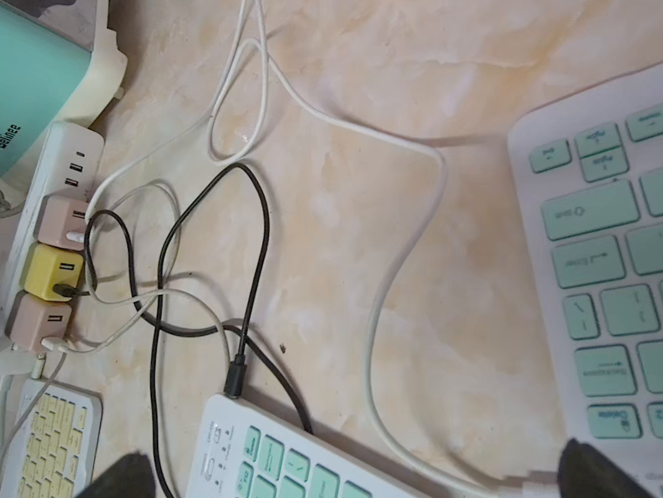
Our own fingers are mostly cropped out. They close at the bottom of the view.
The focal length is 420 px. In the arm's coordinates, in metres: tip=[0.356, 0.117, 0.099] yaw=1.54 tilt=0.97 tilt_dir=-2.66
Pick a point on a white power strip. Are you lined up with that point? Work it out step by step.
White power strip: at (66, 170)
Where the gripper would land if lowered straight down: (483, 443)
Error right in the image: about -0.367 m
Error up in the image: about 0.198 m
Image right, in the arm's axes = (cos(yaw), sin(yaw)) = (cos(1.54), sin(1.54)) = (0.031, 1.000)
Image up, in the arm's axes = (-sin(yaw), cos(yaw)) = (-1.000, 0.031)
Move = error right * image right + error up * image up = -0.367 * (0.031, 1.000) + 0.198 * (-1.000, 0.031) = (-0.209, -0.361) m
Target = tip + move = (0.356, 0.117) + (-0.209, -0.361) = (0.147, -0.244) m
Length of the move = sqrt((-0.209)^2 + (-0.361)^2) = 0.417 m
Lined up (within 0.02 m)? 0.417 >= 0.02, so no
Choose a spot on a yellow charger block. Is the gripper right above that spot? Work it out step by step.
Yellow charger block: at (53, 267)
Where the gripper would land if lowered straight down: (483, 443)
Error right in the image: about -0.350 m
Error up in the image: about 0.108 m
Image right, in the arm's axes = (cos(yaw), sin(yaw)) = (cos(1.54), sin(1.54)) = (0.031, 1.000)
Image up, in the arm's axes = (-sin(yaw), cos(yaw)) = (-1.000, 0.031)
Move = error right * image right + error up * image up = -0.350 * (0.031, 1.000) + 0.108 * (-1.000, 0.031) = (-0.119, -0.347) m
Target = tip + move = (0.356, 0.117) + (-0.119, -0.347) = (0.237, -0.230) m
Length of the move = sqrt((-0.119)^2 + (-0.347)^2) = 0.367 m
Lined up (within 0.02 m)? 0.367 >= 0.02, so no
